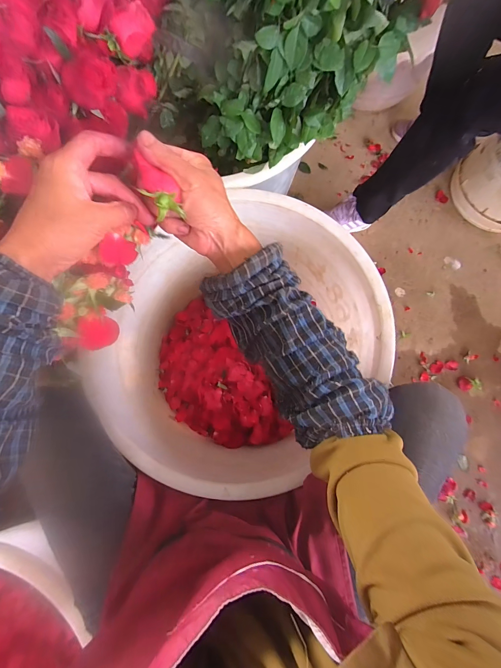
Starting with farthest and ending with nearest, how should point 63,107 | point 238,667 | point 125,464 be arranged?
point 125,464 > point 63,107 > point 238,667

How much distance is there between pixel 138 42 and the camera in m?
0.33

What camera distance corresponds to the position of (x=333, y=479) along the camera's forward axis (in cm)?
25.3

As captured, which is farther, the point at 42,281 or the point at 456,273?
the point at 456,273

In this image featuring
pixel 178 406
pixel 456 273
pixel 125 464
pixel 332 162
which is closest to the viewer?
pixel 125 464

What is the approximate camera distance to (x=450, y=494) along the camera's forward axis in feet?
2.73

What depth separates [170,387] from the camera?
2.308ft

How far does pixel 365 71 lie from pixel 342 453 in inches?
23.10

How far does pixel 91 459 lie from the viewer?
440 mm

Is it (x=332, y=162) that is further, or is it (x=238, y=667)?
(x=332, y=162)

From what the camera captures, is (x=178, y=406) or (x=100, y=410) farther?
(x=178, y=406)

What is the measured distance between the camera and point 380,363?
0.50 metres

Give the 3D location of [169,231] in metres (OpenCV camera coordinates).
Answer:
(-0.079, -0.100, 0.284)

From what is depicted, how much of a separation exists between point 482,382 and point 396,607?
917mm

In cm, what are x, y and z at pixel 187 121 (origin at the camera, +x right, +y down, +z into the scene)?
(-14.4, -48.6, 66.9)

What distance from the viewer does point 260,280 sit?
0.909ft

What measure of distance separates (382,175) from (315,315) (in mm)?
645

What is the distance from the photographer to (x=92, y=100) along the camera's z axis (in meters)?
0.27

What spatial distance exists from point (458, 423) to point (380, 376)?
12.9cm

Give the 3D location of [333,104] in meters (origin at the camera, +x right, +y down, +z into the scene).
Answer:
(0.152, -0.420, 0.534)

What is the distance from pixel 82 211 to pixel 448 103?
66.2 centimetres

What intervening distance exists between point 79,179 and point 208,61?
57.0 cm

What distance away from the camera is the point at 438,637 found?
6.11 inches
